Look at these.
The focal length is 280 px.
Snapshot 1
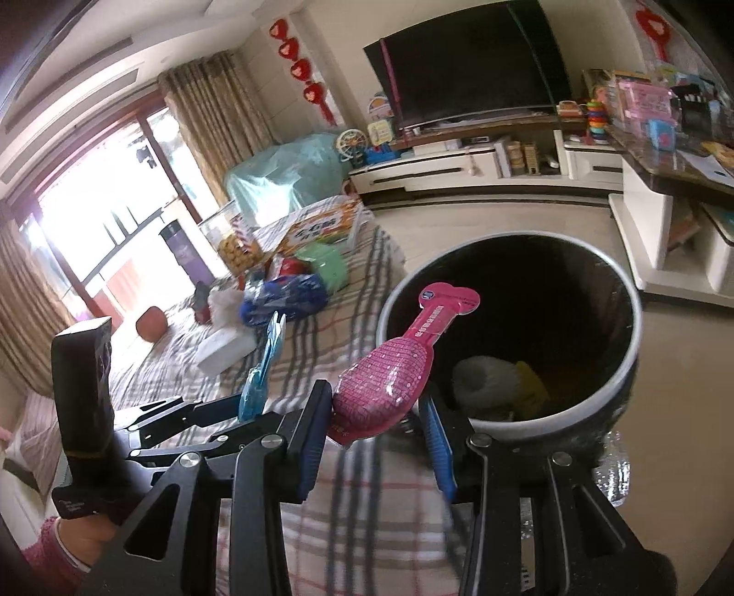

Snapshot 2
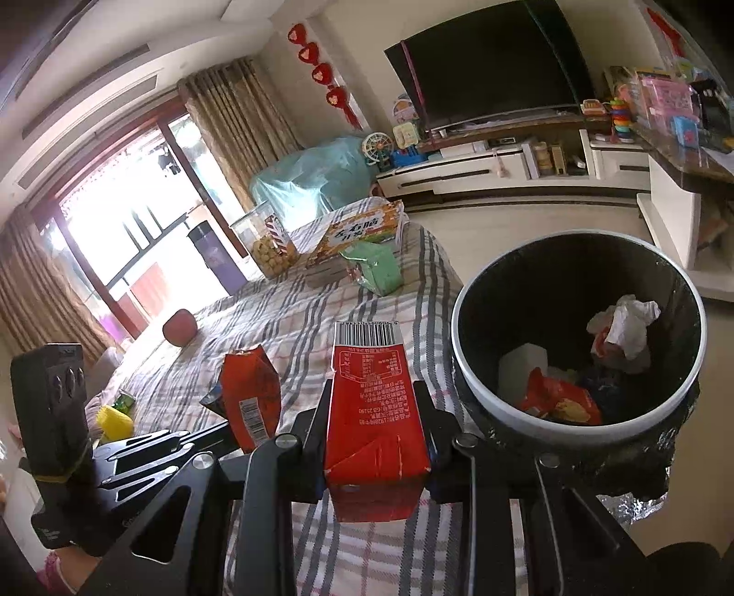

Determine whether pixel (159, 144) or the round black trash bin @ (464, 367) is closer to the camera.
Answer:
round black trash bin @ (464, 367)
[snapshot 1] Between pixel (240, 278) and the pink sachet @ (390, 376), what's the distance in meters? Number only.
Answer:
0.39
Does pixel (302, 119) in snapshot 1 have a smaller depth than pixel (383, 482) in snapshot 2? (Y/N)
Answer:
N
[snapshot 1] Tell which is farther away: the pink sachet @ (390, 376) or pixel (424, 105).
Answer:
pixel (424, 105)
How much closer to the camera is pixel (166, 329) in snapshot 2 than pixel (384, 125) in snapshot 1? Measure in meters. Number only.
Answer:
1.16
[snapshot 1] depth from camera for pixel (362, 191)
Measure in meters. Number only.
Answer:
2.03
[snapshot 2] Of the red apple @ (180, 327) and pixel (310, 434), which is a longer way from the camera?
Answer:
red apple @ (180, 327)
